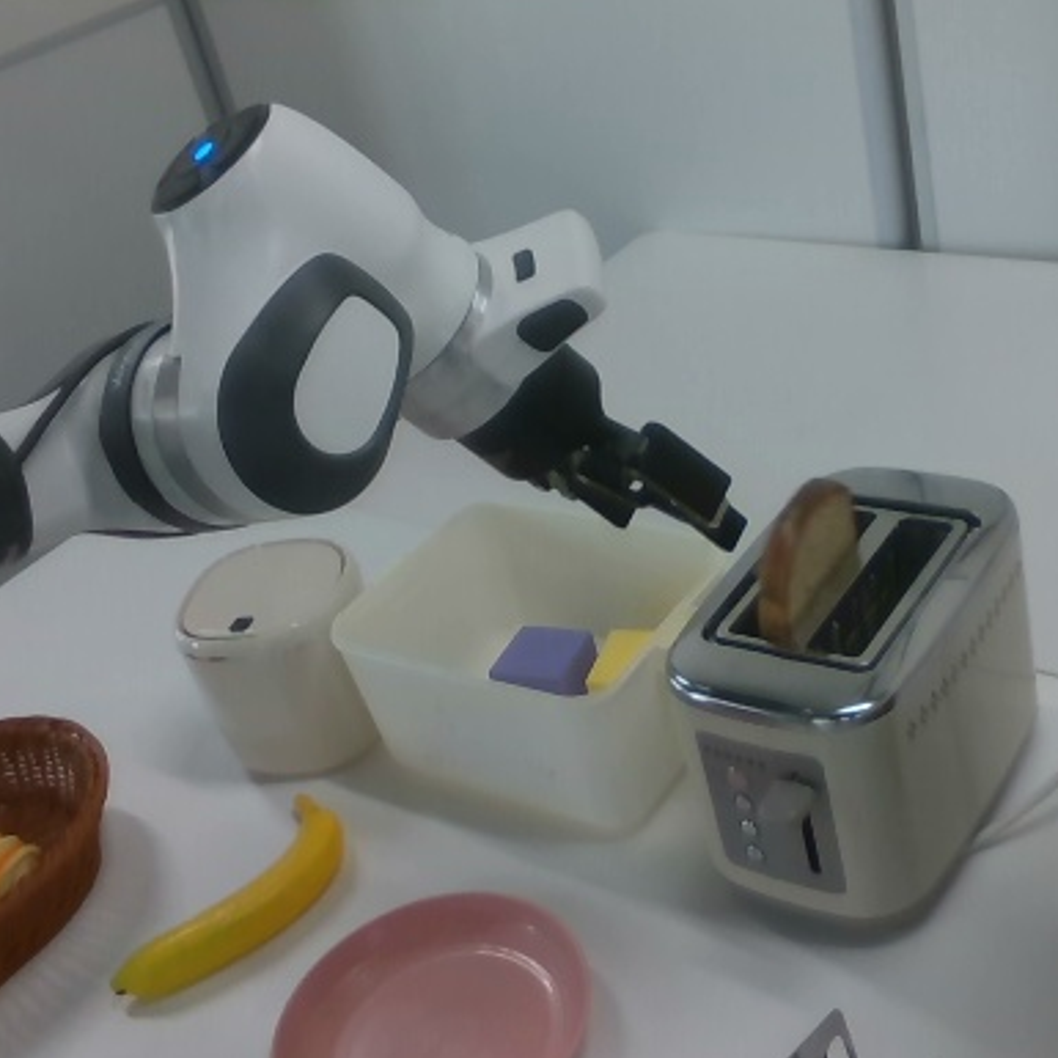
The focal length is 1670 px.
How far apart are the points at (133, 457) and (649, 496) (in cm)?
27.1
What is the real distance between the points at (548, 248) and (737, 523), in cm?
19.4
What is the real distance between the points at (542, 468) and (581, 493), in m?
0.113
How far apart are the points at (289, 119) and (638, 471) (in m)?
0.240
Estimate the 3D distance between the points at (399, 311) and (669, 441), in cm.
16.5
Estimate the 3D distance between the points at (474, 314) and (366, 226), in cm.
7.0
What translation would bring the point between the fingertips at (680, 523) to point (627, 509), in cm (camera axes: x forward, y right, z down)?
2.9, -2.9, -0.8
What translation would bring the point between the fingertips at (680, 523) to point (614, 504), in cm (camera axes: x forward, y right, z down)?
2.2, -3.7, -1.1
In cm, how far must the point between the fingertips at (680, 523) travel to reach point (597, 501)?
5.0
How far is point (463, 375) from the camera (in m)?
0.788
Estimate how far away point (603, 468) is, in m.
0.867
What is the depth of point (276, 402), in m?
0.690
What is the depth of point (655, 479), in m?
0.837
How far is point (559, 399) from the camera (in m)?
0.829
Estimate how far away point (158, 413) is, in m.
0.718
